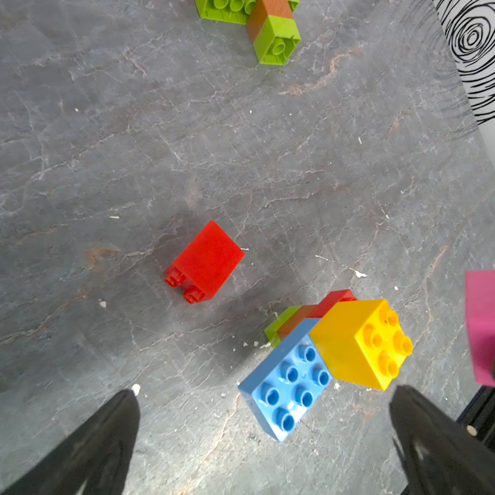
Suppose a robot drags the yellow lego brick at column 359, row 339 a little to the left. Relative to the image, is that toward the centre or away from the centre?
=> Toward the centre.
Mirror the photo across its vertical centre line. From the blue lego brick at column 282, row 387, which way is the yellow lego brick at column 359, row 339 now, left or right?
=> Left.
